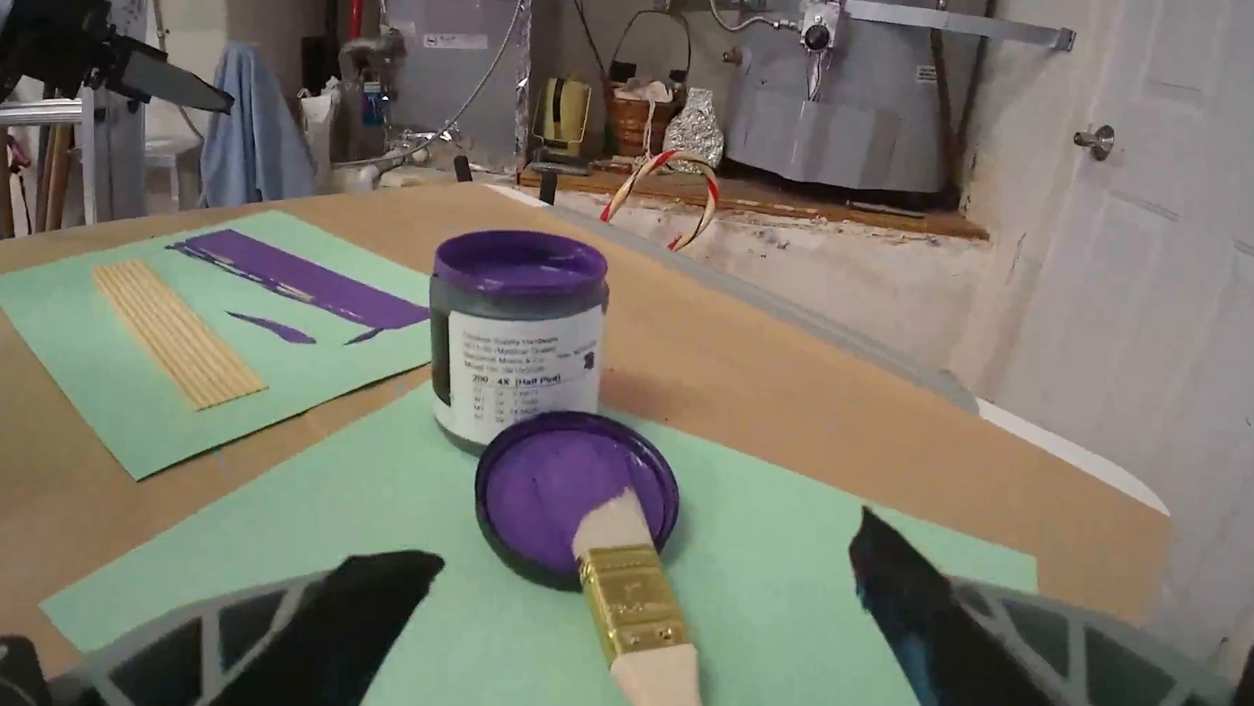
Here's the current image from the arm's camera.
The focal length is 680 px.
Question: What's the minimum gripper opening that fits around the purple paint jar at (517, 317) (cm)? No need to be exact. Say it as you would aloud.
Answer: seven centimetres

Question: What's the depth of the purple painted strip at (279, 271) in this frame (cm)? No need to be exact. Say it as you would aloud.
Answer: forty-two centimetres

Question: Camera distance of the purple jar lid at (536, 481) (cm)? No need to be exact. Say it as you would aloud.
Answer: twenty-four centimetres

